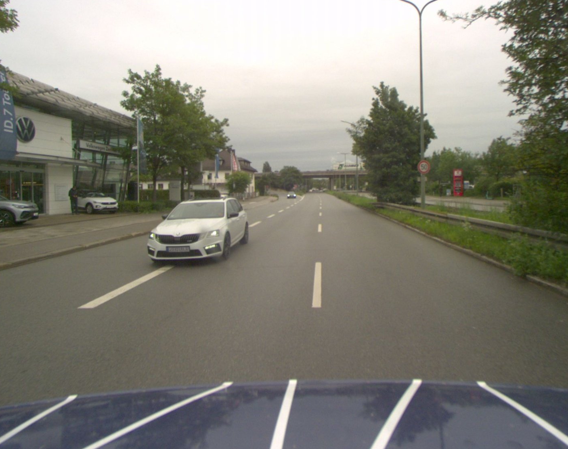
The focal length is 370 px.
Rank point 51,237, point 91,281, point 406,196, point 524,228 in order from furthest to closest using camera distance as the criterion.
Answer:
point 406,196 > point 51,237 > point 91,281 > point 524,228

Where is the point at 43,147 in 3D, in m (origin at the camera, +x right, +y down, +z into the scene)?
(-14.06, -4.55, 21.70)

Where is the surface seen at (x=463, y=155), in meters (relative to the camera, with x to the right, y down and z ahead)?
(29.13, -11.11, 57.79)

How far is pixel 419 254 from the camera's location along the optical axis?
8963mm

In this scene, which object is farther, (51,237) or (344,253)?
(51,237)

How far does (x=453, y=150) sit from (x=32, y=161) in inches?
2339

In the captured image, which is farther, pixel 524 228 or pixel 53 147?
pixel 53 147

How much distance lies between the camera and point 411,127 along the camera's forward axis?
21550 millimetres

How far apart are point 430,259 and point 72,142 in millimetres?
23710

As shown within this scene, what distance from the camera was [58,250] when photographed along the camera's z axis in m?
11.6

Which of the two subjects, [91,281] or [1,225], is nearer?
[91,281]

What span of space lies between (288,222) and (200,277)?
12.4 meters

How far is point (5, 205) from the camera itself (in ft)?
52.1

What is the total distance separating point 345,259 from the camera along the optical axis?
8873mm

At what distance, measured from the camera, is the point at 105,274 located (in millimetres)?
8362

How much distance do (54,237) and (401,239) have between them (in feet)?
42.0

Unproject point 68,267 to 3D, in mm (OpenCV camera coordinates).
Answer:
(-5389, 1036, 9488)

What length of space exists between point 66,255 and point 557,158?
11875 millimetres

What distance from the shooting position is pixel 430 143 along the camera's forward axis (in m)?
21.3

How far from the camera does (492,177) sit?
48.6 m

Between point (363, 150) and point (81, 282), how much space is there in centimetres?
2032

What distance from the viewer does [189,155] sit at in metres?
28.7

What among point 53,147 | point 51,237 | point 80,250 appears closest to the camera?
point 80,250
